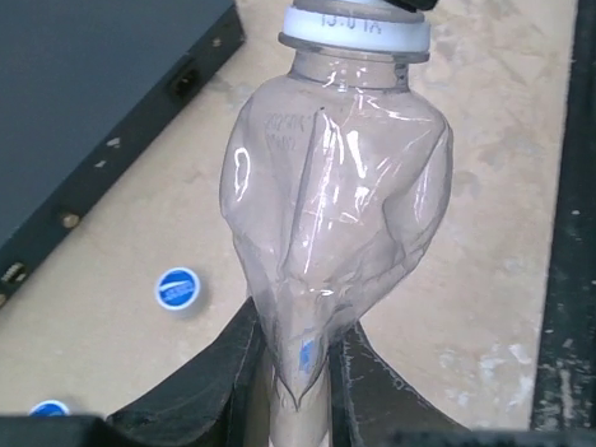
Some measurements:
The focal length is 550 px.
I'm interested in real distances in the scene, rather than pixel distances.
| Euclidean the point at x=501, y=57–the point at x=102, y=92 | 0.303 m |
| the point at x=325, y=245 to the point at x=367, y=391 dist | 0.032 m |
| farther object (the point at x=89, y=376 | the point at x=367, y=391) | the point at x=89, y=376 |
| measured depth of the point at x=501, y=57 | 0.423 m |
